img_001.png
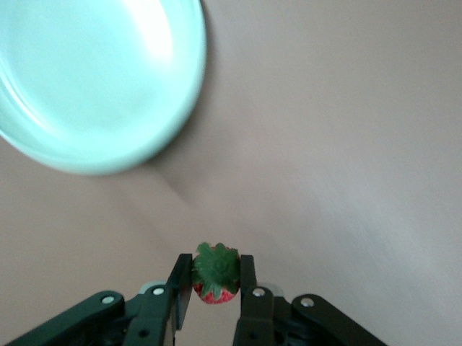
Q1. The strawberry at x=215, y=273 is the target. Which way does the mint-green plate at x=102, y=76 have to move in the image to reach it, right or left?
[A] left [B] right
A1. B

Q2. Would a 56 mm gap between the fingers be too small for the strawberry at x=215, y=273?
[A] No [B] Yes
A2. A

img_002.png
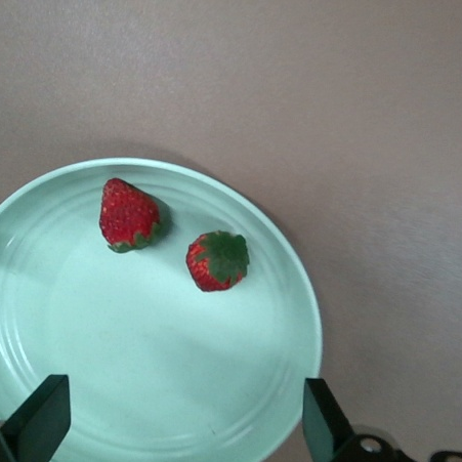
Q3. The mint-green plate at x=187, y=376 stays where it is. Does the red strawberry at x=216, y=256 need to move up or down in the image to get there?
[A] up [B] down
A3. B

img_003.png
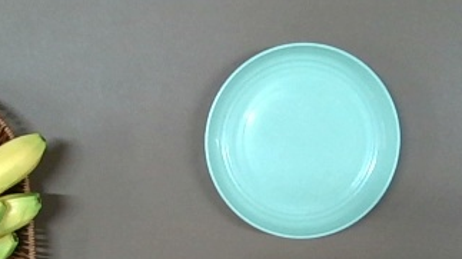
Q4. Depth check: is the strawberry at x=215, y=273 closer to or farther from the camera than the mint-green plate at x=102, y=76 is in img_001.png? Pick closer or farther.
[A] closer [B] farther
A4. A

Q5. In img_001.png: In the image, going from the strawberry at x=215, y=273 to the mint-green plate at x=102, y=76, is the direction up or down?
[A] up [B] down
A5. A

